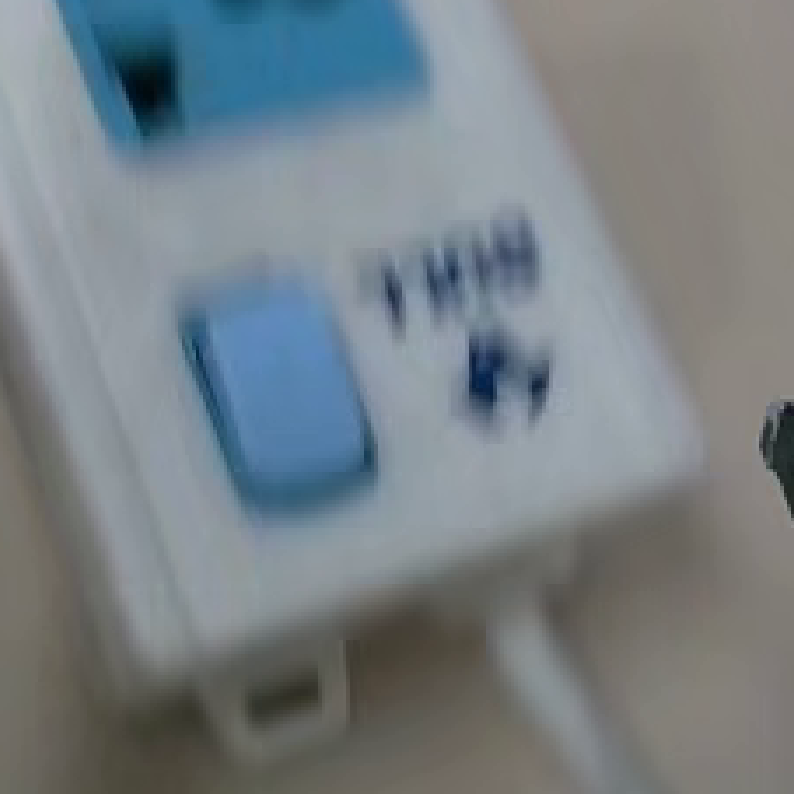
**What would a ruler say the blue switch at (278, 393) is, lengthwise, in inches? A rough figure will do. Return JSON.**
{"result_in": 1}

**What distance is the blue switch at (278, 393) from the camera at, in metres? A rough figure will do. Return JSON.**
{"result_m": 0.14}

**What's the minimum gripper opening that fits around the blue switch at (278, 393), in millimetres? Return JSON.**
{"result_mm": 15}

